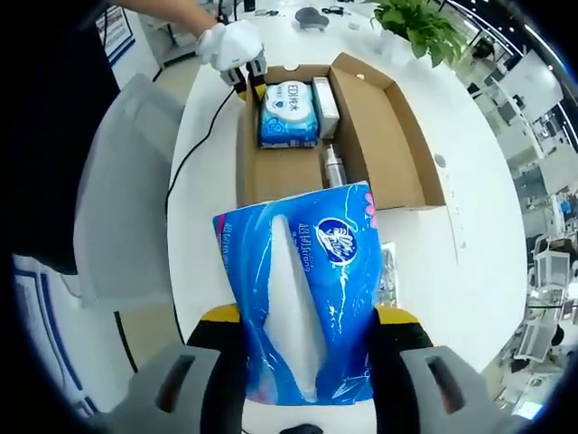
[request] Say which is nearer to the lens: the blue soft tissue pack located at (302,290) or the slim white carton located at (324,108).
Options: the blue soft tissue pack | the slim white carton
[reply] the blue soft tissue pack
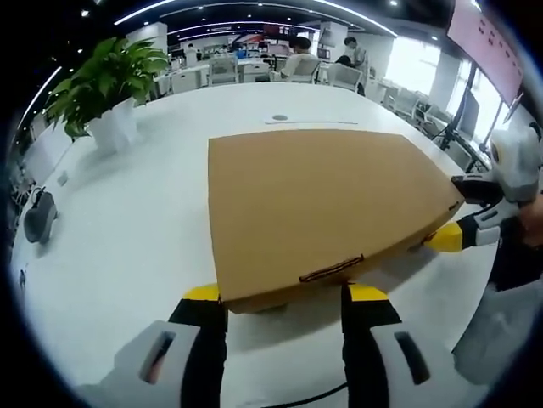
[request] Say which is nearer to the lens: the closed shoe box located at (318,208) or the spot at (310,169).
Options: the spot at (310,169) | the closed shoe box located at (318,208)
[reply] the closed shoe box located at (318,208)
